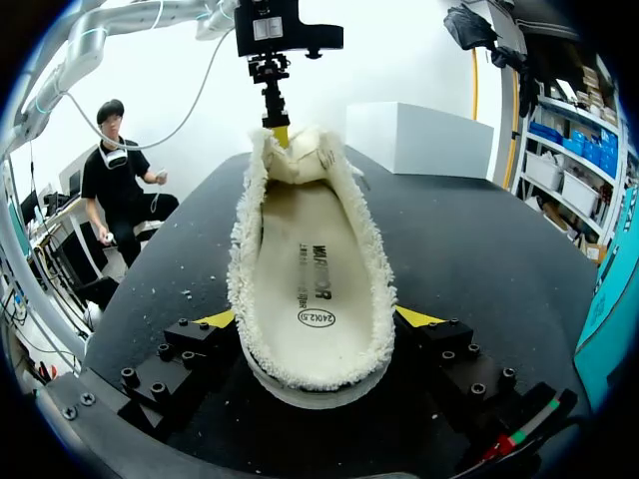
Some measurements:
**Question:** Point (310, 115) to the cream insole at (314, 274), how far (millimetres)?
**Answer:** Around 1520 millimetres.

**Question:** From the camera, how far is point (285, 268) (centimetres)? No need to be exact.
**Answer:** About 12 centimetres.

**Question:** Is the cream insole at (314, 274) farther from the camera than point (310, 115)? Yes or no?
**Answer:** no

